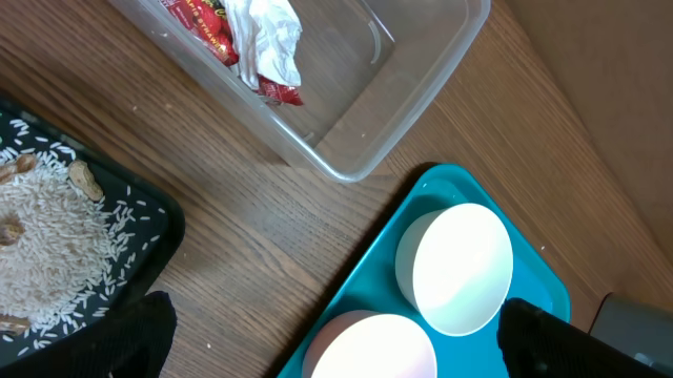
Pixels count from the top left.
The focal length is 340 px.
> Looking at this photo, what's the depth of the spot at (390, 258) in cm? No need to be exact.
about 33 centimetres
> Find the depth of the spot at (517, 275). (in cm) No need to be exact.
about 41 centimetres
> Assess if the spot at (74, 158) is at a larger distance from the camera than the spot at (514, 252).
nope
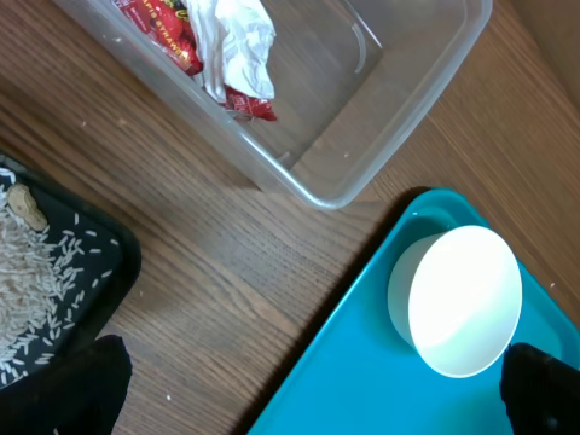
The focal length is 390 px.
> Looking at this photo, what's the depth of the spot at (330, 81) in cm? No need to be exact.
about 30 centimetres
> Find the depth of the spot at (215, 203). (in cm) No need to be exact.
about 27 centimetres
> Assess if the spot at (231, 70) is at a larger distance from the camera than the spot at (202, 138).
nope
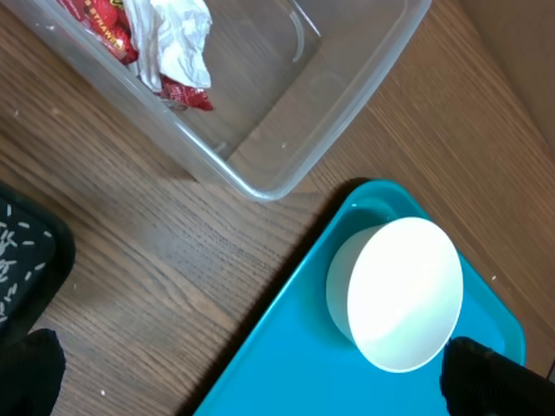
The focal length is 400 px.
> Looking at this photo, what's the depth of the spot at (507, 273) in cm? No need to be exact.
about 45 centimetres
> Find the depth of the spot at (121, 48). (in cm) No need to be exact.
about 24 centimetres
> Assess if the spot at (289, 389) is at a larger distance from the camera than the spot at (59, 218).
yep
